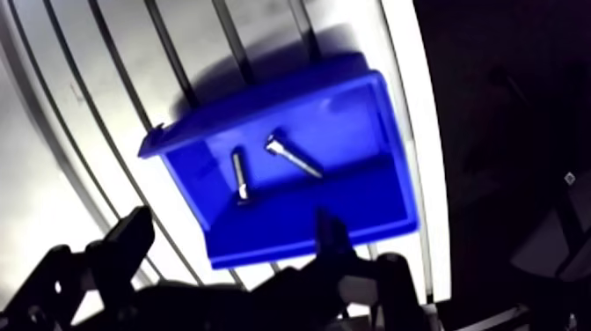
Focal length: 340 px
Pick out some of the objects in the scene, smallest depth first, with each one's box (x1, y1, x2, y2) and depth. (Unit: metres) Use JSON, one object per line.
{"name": "blue plastic bin", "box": [139, 55, 419, 268], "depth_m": 0.237}
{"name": "silver metal bolt", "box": [265, 135, 323, 179], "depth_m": 0.245}
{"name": "silver metal bolt", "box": [232, 151, 249, 201], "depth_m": 0.271}

